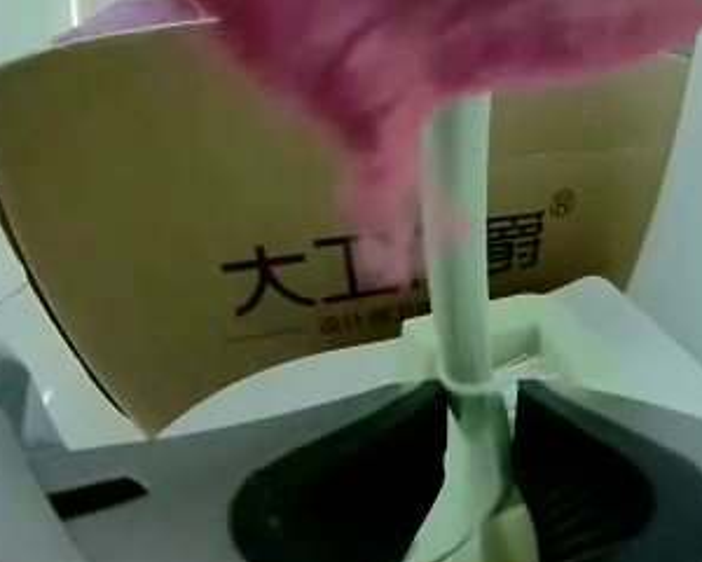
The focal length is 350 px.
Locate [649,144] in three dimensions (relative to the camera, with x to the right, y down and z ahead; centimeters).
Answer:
(36.2, -16.3, 30.7)

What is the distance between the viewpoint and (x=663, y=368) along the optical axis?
194 mm

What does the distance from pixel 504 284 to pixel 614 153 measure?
0.22 meters

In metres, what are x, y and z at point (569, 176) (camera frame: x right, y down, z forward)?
(0.246, -0.116, 0.336)

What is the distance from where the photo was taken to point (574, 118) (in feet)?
0.96

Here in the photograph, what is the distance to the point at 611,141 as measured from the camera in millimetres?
307

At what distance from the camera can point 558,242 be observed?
38.8 cm

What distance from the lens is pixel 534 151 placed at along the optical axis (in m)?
0.32

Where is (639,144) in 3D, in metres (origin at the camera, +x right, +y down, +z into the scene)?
(0.344, -0.160, 0.307)

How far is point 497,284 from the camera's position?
42.8cm

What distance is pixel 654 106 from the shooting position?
0.27m

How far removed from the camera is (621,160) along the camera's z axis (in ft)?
1.05

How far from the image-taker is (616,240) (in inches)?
15.47
